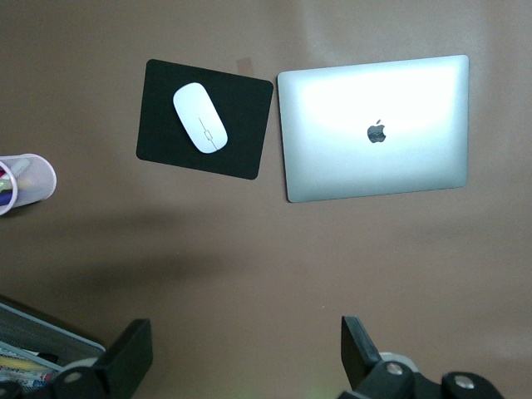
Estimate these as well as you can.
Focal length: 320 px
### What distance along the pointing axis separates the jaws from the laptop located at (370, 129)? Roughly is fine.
37 centimeters

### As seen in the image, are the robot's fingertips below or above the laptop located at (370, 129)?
Below

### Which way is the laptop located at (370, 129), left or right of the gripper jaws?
Right

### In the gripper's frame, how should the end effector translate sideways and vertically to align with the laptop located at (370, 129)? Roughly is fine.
18 centimeters to the right / 15 centimeters up

